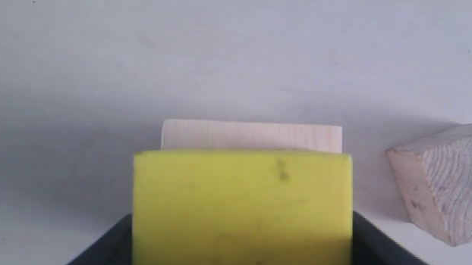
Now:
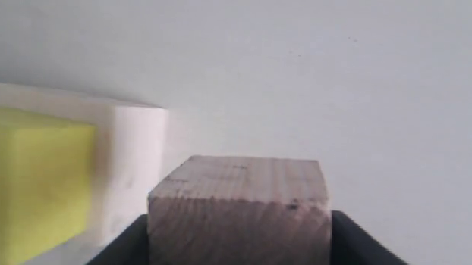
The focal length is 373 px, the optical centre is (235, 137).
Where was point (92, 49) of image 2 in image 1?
[204, 70]
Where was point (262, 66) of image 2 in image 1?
[418, 64]
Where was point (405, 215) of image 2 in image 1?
out of view
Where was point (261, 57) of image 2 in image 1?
[415, 54]
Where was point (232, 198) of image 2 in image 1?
moved
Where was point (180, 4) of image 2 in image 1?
[309, 4]
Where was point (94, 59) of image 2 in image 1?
[206, 81]
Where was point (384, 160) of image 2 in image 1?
out of view
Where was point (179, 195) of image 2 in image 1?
moved
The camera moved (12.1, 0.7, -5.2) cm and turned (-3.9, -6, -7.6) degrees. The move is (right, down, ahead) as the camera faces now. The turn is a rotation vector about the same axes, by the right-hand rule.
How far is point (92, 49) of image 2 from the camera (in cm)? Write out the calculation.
In image 1: (204, 70)
Lens distortion: small
Without the rotation = (204, 70) rotated by (3.9, 6, 7.6) degrees = (254, 43)
Disparity in x = 254 - 92 = 162 px
Pixels from centre = 254 - 235 = 19 px
Depth = (focal length * move right - pixels from centre * move ahead) / disparity = (373 * 12.1 - 19 * (-5.2)) / 162 = (4513.3 - (-98.8)) / 162 = 4612.1 / 162 = 28.5 cm
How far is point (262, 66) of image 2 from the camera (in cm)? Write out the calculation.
In image 1: (418, 64)
Lens distortion: small
Without the rotation = (418, 64) rotated by (3.9, 6, 7.6) degrees = (483, 62)
Disparity in x = 483 - 262 = 221 px
Pixels from centre = 483 - 235 = 248 px
Depth = (focal length * move right - pixels from centre * move ahead) / disparity = (373 * 12.1 - 248 * (-5.2)) / 221 = (4513.3 - (-1289.6)) / 221 = 5802.9 / 221 = 26.3 cm
